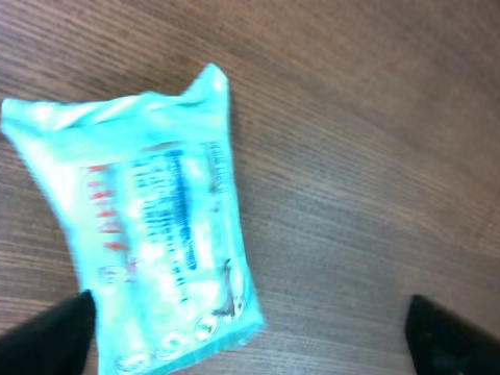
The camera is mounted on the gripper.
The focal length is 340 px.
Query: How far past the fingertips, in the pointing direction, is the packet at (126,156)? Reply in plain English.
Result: Estimated 0.039 metres.
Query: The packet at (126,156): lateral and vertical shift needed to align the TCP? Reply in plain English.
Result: Shift 0.043 metres left and 0.032 metres up.
